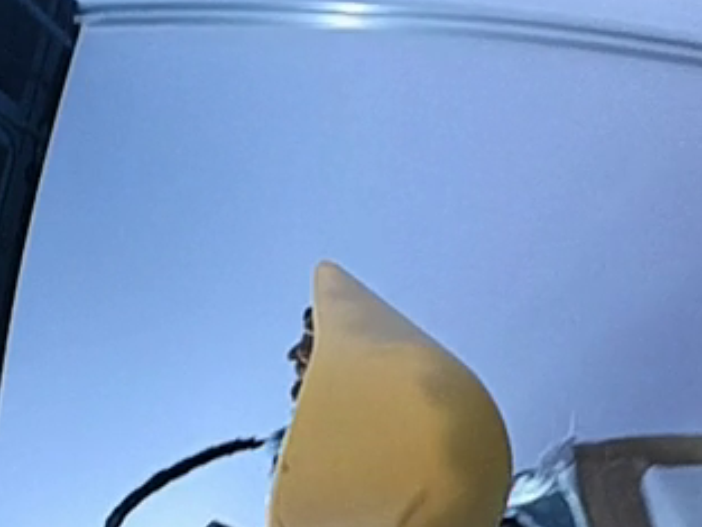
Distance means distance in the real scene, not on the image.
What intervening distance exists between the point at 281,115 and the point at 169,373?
1.125ft

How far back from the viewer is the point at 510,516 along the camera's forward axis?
32.4cm

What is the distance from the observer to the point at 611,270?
849 mm

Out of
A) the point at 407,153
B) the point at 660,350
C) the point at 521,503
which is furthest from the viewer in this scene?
the point at 407,153

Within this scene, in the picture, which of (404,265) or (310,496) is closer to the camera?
(310,496)

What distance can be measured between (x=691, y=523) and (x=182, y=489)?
2.356 ft

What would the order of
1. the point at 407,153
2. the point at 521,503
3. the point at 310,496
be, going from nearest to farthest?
1. the point at 310,496
2. the point at 521,503
3. the point at 407,153

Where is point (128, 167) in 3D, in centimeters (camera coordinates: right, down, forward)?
(-27.9, -12.4, 93.3)

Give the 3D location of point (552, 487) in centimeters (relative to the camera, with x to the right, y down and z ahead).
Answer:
(8.0, 8.7, 28.3)

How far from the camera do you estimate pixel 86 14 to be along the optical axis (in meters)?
1.003

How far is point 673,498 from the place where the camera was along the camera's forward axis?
0.810 ft

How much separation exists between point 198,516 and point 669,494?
0.698 metres

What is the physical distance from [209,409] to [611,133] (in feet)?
1.910

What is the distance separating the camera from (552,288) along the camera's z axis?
85.5cm

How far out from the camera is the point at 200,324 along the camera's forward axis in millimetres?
882

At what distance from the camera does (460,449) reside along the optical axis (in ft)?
0.455

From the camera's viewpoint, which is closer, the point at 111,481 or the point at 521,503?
the point at 521,503

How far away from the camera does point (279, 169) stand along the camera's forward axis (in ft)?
3.000

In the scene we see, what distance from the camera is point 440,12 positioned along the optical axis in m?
0.926

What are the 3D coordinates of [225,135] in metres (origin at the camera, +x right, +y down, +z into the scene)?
(-0.154, -0.160, 0.931)

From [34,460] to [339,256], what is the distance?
0.457 m

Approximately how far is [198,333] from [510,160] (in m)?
0.422

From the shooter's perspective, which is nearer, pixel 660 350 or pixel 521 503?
pixel 521 503
